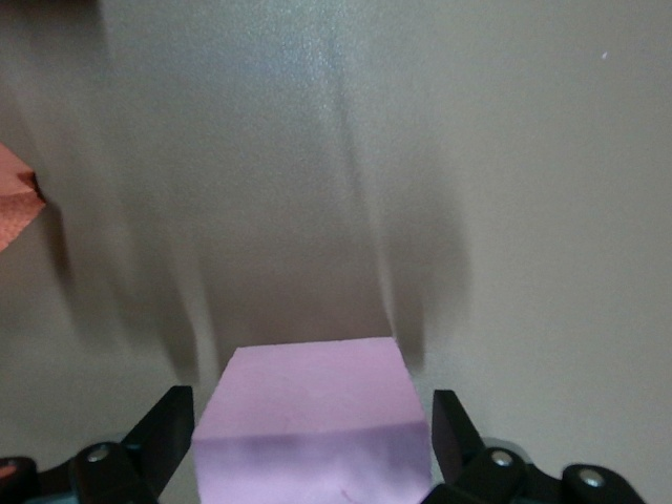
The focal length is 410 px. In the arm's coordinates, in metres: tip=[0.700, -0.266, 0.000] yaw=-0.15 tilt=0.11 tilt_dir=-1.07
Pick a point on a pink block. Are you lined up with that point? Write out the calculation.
Pink block: at (312, 415)
Going straight down, the gripper lands at: (313, 403)
Offset right in the image ≈ 0.000 m
Offset up in the image ≈ 0.026 m (measured parallel to the ground, though from here the point appears below the landing spot)
Image right, in the arm's axes = (cos(yaw), sin(yaw)) = (cos(-0.15), sin(-0.15)) = (0.989, -0.149)
Image up, in the arm's axes = (-sin(yaw), cos(yaw)) = (0.149, 0.989)
Move = offset right * image right + offset up * image up = 0.000 * (0.989, -0.149) + 0.026 * (0.149, 0.989) = (0.004, 0.026) m
New position = tip + move = (0.700, -0.266) + (0.004, 0.026) = (0.704, -0.240) m
Length of the move = sqrt(0.004^2 + 0.026^2) = 0.026 m
Lined up (within 0.02 m)? 0.026 >= 0.02, so no
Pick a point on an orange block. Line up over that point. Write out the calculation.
Orange block: at (16, 205)
Going straight down, the gripper lands at: (313, 403)
Offset right in the image ≈ -0.096 m
Offset up in the image ≈ 0.085 m
Image right, in the arm's axes = (cos(yaw), sin(yaw)) = (cos(-0.15), sin(-0.15)) = (0.989, -0.149)
Image up, in the arm's axes = (-sin(yaw), cos(yaw)) = (0.149, 0.989)
Move = offset right * image right + offset up * image up = -0.096 * (0.989, -0.149) + 0.085 * (0.149, 0.989) = (-0.082, 0.098) m
New position = tip + move = (0.700, -0.266) + (-0.082, 0.098) = (0.618, -0.168) m
Length of the move = sqrt((-0.082)^2 + 0.098^2) = 0.128 m
Lined up before the move (within 0.02 m)? 0.128 >= 0.02, so no
